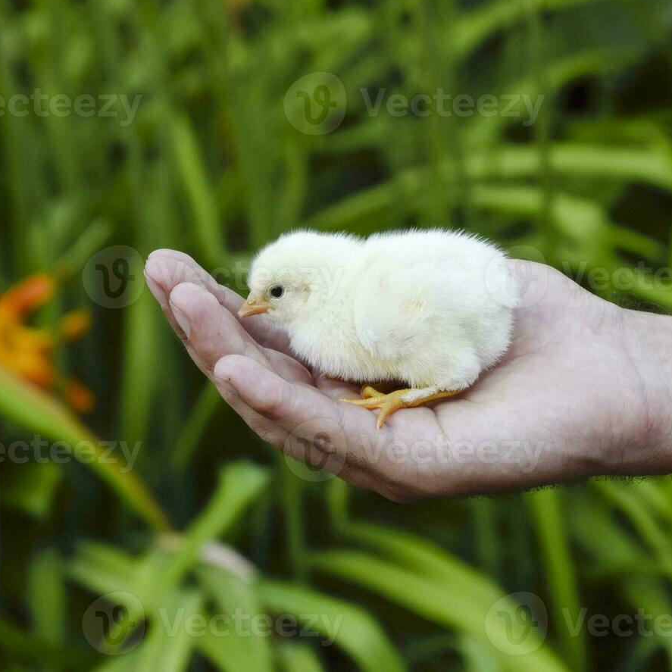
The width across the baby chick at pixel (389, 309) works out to 4.7 cm.
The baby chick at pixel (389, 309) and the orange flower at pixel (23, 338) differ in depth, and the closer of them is the baby chick.
